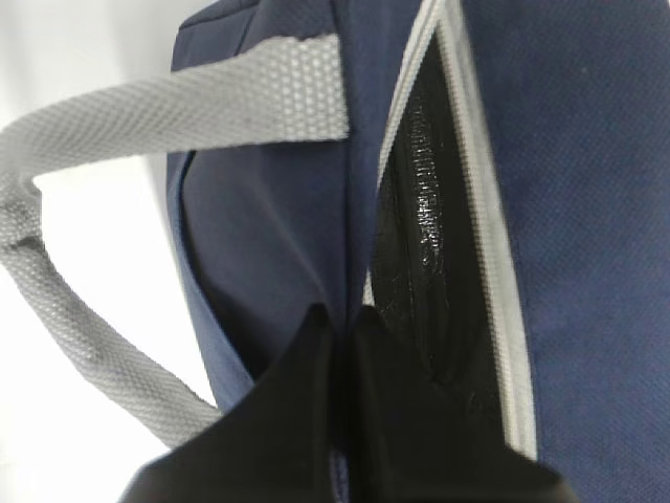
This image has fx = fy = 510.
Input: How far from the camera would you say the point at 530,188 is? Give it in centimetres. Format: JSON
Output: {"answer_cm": 10.2}
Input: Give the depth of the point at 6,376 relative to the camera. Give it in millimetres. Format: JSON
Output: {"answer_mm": 311}
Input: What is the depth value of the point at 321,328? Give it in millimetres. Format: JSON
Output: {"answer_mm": 102}
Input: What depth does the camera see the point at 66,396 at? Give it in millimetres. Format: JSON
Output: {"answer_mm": 320}
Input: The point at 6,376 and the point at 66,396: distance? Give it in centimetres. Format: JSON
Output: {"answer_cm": 3.6}
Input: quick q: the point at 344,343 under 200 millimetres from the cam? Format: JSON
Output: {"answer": true}
